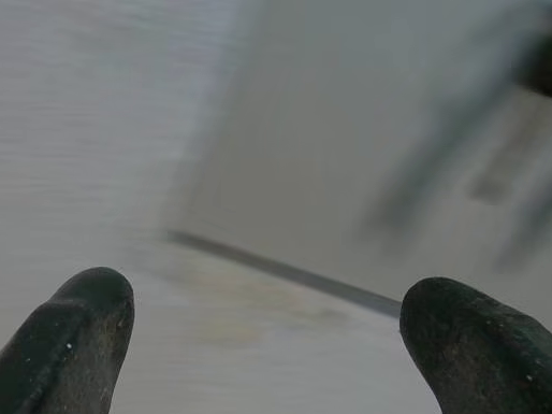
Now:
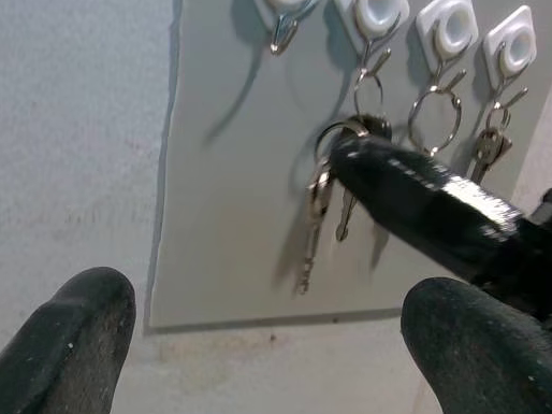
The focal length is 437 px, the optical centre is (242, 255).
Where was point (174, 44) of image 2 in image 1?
out of view
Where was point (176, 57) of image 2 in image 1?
out of view
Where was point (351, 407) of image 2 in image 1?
out of view
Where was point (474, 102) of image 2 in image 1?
out of view
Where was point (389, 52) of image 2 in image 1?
out of view
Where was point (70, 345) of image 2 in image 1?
on the gripper
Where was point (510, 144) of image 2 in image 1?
out of view
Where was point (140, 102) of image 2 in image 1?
out of view
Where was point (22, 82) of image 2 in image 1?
out of view
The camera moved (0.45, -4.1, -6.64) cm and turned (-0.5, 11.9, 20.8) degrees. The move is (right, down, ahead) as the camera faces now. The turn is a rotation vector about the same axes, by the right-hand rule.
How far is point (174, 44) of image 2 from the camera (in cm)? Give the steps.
Match in image 1: out of view, so can't triangulate
Depth by eye ~ 21.6 cm
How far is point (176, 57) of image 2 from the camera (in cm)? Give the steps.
Match in image 1: out of view, so can't triangulate
Depth by eye ~ 21.8 cm
